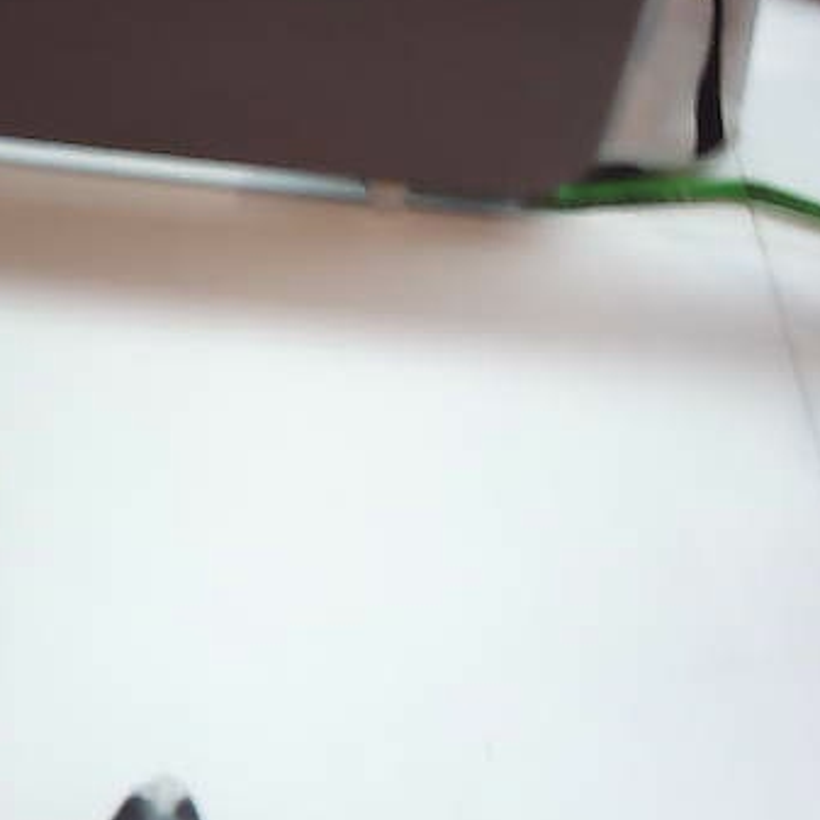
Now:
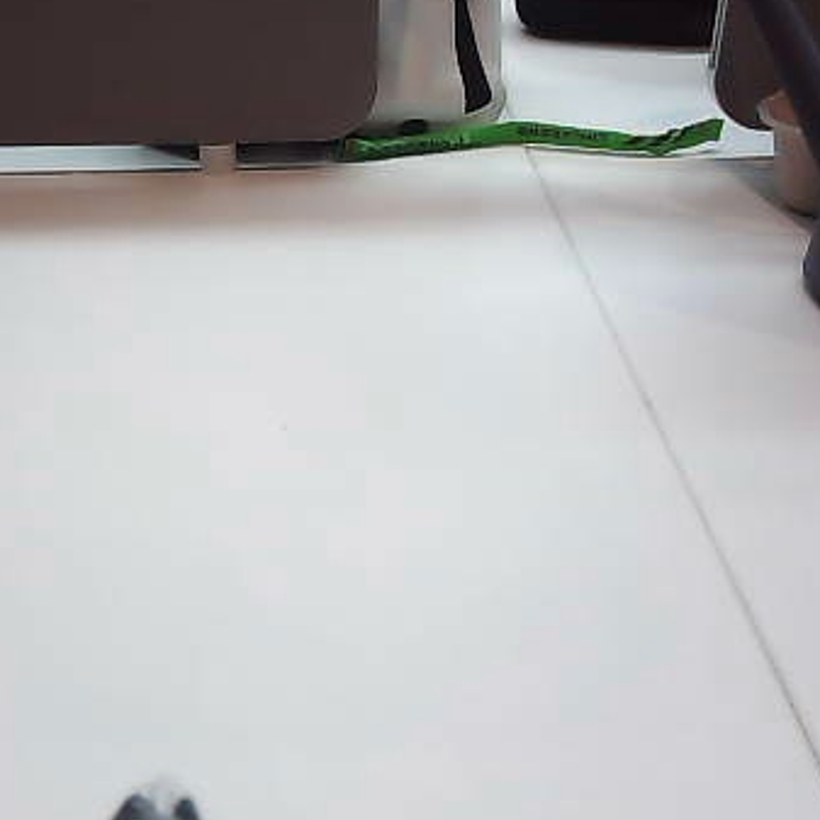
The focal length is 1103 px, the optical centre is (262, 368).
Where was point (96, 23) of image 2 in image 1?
[269, 39]
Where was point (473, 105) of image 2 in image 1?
[701, 148]
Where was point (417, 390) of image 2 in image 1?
[645, 700]
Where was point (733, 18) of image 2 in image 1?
out of view
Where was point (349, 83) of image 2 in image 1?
[564, 142]
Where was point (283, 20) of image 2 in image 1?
[501, 66]
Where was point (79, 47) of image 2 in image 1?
[244, 63]
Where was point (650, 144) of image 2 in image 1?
out of view
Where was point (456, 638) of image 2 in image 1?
out of view
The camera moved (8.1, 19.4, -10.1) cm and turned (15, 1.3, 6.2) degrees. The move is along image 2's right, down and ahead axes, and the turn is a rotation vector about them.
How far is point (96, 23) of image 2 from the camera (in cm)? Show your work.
Match in image 1: (269, 39)
Lens distortion: small
With the camera's turn undone = (269, 39) rotated by (-15, -1.3, -6.2) degrees = (225, 339)
Disparity in y = 339 − 23 = 316 px
Pixels from centre = 339 − 368 = -29 px
Depth = (focal length × move down − pixels from centre × move ahead) / disparity = (1103 × 19.4 − (-29) × (-10.1)) / 316 = (21398.2 − 292.9) / 316 = 21105.3 / 316 = 66.8 cm
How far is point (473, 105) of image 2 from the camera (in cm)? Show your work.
Match in image 1: (701, 148)
Lens distortion: small
With the camera's turn undone = (701, 148) rotated by (-15, -1.3, -6.2) degrees = (653, 397)
Disparity in y = 397 − 105 = 292 px
Pixels from centre = 397 − 368 = 29 px
Depth = (focal length × move down − pixels from centre × move ahead) / disparity = (1103 × 19.4 − 29 × (-10.1)) / 292 = (21398.2 − (-292.9)) / 292 = 21691.1 / 292 = 74.3 cm
